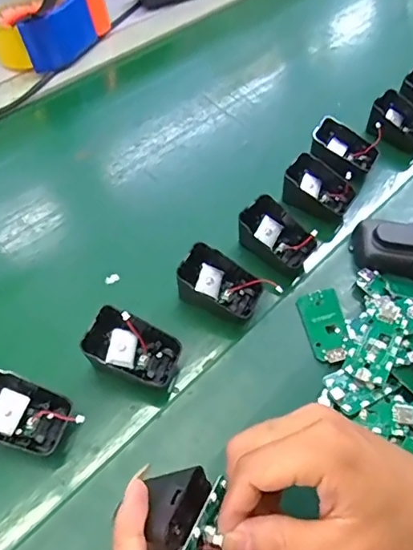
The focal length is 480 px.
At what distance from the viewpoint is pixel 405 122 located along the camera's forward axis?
0.536 metres

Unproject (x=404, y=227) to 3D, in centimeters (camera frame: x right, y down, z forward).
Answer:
(17.7, -4.3, 43.2)

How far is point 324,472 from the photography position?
8.73 inches

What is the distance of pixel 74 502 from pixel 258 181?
39.6 centimetres

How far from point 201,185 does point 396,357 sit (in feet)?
0.982

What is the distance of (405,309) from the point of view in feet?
1.225

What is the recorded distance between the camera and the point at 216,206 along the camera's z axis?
57.1 centimetres

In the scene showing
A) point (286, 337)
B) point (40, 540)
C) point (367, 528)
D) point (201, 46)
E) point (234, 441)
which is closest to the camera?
point (367, 528)

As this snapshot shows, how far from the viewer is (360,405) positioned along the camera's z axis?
0.345 meters

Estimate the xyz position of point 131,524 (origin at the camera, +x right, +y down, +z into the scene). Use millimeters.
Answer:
(-34, 113, 218)

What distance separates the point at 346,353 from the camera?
0.368 meters

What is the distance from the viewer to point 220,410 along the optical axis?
1.163 feet

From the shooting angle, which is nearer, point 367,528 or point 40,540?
point 367,528

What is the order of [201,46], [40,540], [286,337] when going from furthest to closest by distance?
[201,46] > [286,337] > [40,540]

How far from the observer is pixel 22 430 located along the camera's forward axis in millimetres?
338

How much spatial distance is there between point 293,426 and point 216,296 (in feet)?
0.548

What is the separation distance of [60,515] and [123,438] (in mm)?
64

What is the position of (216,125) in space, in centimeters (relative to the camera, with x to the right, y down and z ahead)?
(1.2, -17.5, 56.5)

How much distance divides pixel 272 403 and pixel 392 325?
109mm

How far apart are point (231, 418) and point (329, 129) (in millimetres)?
318

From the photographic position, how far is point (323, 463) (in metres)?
0.223

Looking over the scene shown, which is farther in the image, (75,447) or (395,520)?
(75,447)
